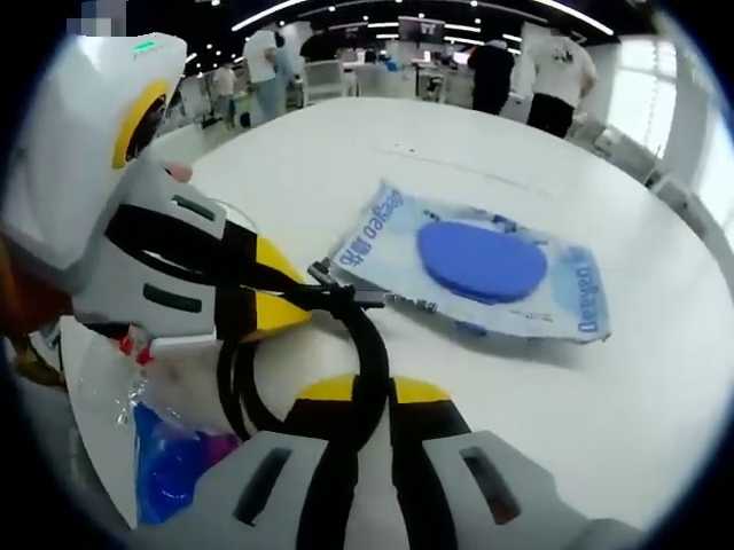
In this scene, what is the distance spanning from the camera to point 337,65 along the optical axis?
1.878 meters

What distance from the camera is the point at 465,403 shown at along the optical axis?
0.116m

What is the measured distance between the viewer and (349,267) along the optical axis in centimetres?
17.5

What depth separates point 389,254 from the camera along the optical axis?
7.33 inches

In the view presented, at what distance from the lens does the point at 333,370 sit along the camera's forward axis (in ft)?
0.439

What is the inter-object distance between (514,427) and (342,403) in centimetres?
10.6

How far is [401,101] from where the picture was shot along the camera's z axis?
2.362 ft

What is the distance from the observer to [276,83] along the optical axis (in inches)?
81.36

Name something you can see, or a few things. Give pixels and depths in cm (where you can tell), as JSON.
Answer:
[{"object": "wipe pack", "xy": [476, 264], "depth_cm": 16.5}, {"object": "blue printed packet", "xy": [170, 472]}, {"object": "clear plastic bag", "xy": [103, 395]}, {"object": "cable", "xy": [365, 344]}]

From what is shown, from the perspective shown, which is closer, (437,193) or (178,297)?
(178,297)

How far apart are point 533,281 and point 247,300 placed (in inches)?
7.08

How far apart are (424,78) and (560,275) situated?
322.9 cm

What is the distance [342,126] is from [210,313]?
1.682 ft

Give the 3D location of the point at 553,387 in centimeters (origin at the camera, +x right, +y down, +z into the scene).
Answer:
(11.9, 7.7, 11.2)

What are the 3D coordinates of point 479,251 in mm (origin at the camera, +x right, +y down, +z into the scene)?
(83, -15, 173)

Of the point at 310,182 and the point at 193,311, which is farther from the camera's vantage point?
the point at 310,182

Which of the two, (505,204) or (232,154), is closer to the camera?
(505,204)

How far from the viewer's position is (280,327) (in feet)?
0.373
